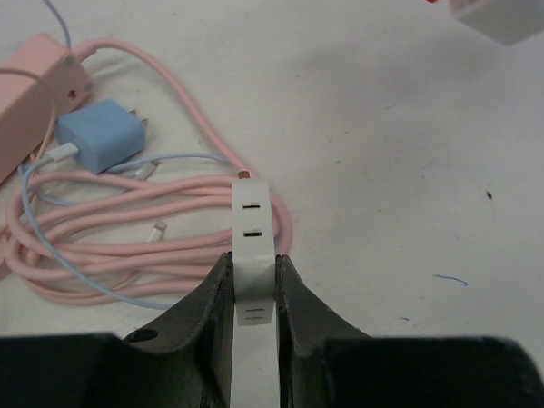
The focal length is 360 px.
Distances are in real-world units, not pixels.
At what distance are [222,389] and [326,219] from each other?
166 mm

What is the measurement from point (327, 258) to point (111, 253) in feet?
0.48

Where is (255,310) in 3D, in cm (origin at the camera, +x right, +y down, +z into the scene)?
(-0.7, 4.4, 14.8)

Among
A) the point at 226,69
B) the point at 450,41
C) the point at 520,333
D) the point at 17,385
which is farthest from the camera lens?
the point at 450,41

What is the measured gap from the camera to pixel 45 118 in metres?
0.26

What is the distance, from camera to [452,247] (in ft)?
0.83

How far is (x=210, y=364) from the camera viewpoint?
87mm

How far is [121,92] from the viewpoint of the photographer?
0.945 ft

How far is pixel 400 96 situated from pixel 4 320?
1.087ft

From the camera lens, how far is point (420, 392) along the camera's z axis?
0.100 feet

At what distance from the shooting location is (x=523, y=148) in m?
0.29

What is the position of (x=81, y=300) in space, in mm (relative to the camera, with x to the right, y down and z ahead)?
(-123, 62, 228)

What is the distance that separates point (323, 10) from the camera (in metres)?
0.33

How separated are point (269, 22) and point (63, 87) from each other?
18.3cm

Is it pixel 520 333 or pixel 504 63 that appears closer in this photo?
pixel 520 333

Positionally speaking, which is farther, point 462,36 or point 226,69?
point 462,36

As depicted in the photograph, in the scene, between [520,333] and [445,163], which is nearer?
[520,333]

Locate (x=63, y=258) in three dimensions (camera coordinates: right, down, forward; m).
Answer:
(-0.131, 0.034, 0.222)

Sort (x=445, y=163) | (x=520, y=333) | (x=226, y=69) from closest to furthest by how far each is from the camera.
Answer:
(x=520, y=333), (x=445, y=163), (x=226, y=69)

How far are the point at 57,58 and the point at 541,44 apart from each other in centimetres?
41.6

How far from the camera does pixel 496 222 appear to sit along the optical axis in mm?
261

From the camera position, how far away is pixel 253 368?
0.716ft
